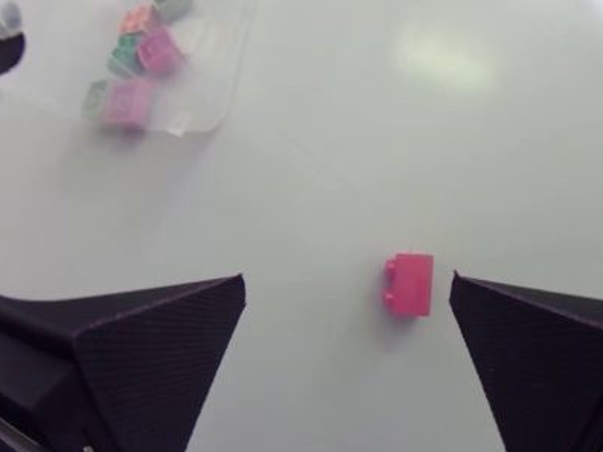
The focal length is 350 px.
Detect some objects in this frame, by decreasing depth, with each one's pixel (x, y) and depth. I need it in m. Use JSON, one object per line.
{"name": "pink toy brick", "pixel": [143, 19], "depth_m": 0.239}
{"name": "pink toy brick", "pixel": [159, 54], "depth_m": 0.234}
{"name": "green toy brick", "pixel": [124, 61], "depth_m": 0.230}
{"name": "green toy brick", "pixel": [93, 104], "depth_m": 0.218}
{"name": "pink toy brick", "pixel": [128, 102], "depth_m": 0.218}
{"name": "pink toy brick", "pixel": [408, 292], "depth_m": 0.166}

